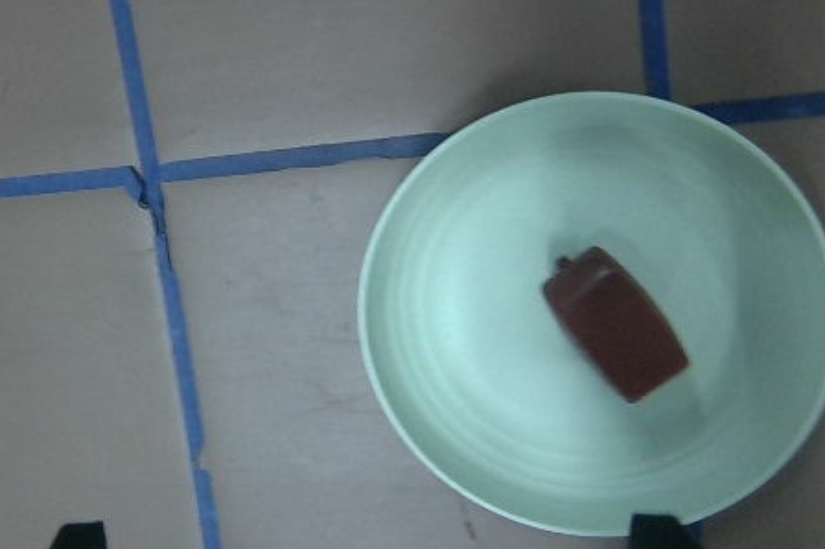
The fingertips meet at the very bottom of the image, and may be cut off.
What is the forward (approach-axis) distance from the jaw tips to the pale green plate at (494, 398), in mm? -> 243 mm
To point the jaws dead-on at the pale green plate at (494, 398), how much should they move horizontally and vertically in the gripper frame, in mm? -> right: 80 mm / down: 47 mm
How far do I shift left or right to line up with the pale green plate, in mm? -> right: 80 mm
